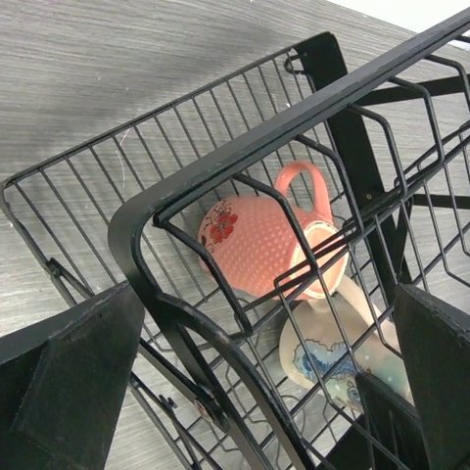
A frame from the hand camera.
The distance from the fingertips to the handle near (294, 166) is 20.5 cm.
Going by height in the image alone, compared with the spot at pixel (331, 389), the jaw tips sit higher.
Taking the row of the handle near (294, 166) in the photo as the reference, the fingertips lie below it.
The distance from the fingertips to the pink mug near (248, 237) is 17.2 cm.
